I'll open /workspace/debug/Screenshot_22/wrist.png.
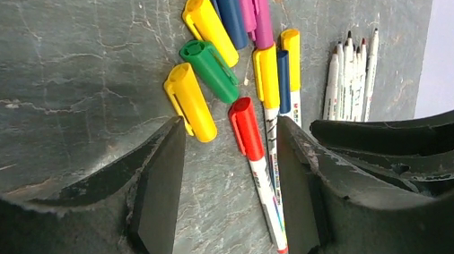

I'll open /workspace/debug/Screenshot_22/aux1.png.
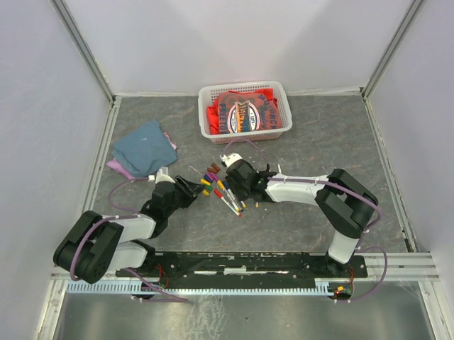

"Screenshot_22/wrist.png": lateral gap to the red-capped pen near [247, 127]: right 9 mm
